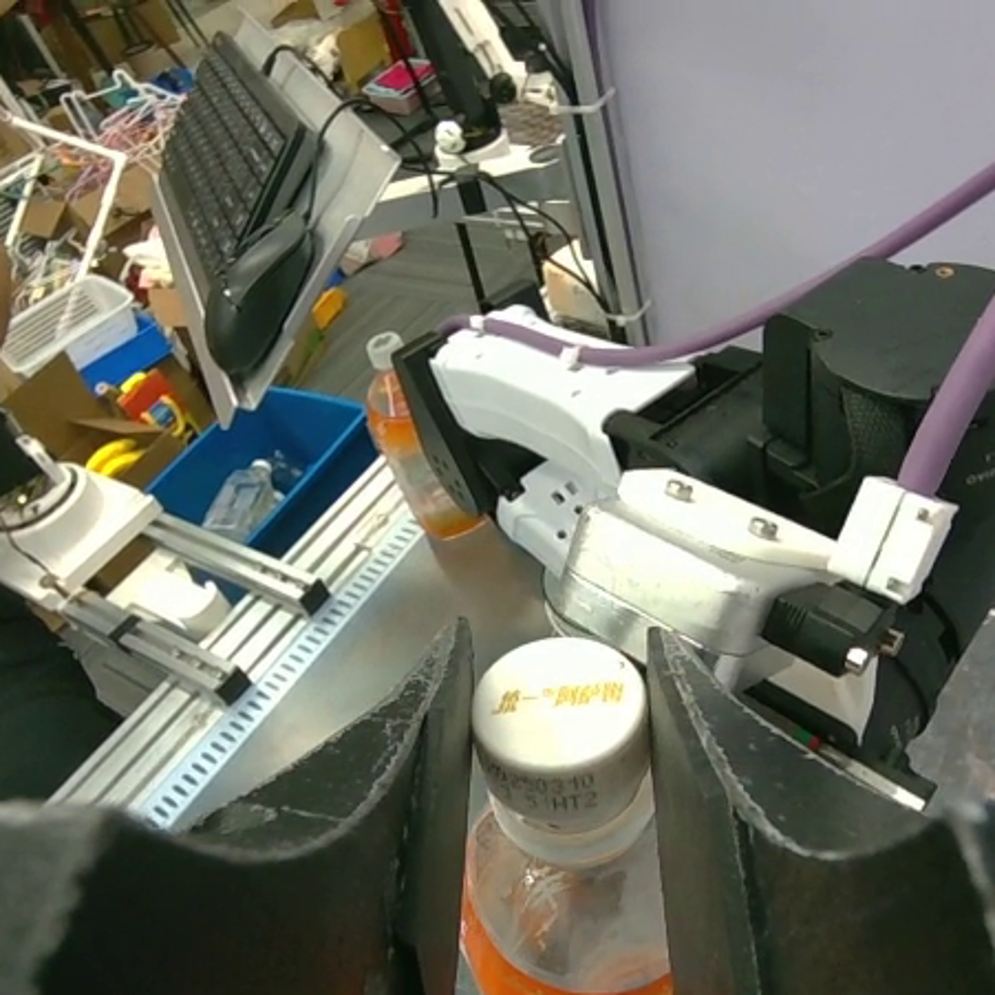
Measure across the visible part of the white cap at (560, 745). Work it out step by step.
True span ≈ 3.4 cm
Edges: (554, 638), (567, 845)
Span in pixels = √((567 − 554)² + (845 − 638)²) = 207 px
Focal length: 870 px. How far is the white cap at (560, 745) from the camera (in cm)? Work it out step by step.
Depth = focal length × true span ÷ span in pixels = 870 × 3.4 ÷ 207 = 14.3 cm
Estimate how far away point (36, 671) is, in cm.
90.5
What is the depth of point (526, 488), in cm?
50.8
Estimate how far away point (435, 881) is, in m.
0.10
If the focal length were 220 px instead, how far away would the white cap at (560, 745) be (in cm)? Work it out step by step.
Depth = focal length × true span ÷ span in pixels = 220 × 3.4 ÷ 207 = 3.6 cm
